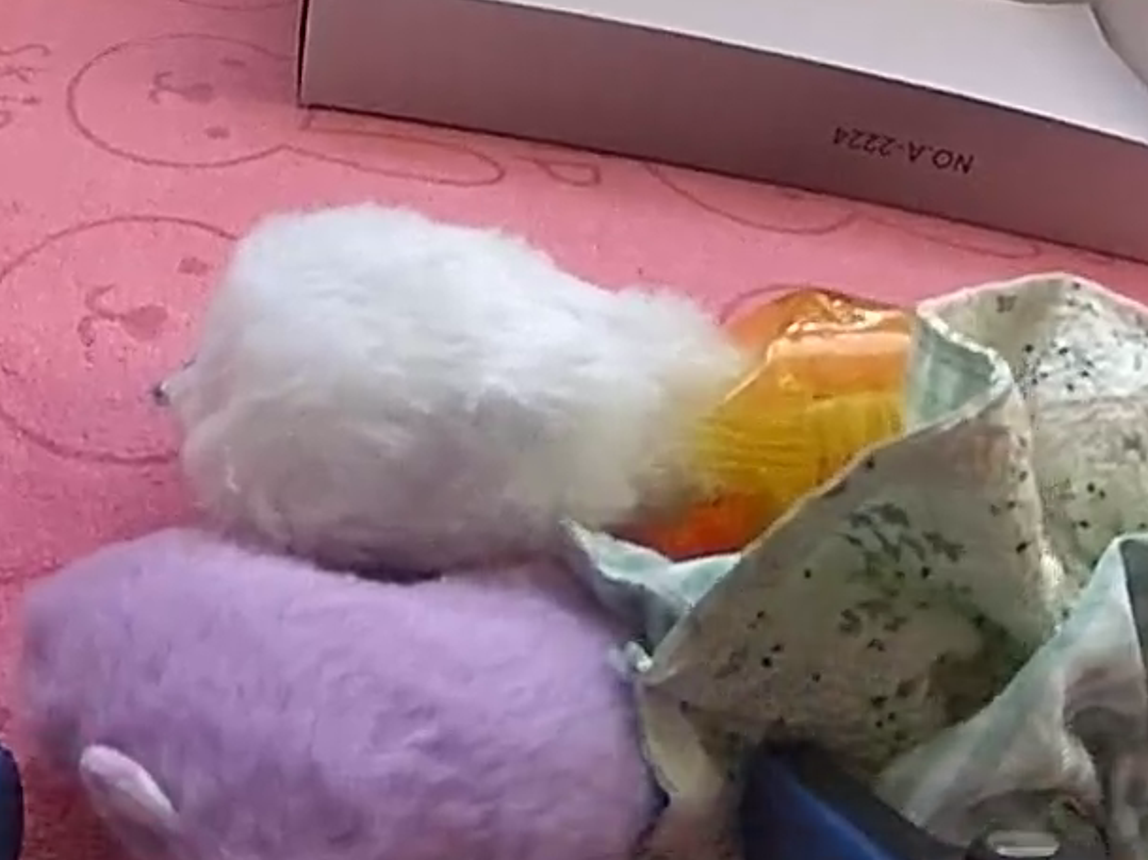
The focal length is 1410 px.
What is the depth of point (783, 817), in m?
0.129
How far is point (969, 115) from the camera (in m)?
0.317
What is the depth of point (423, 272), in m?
0.179
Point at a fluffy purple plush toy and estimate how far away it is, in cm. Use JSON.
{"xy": [406, 781], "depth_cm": 13.2}
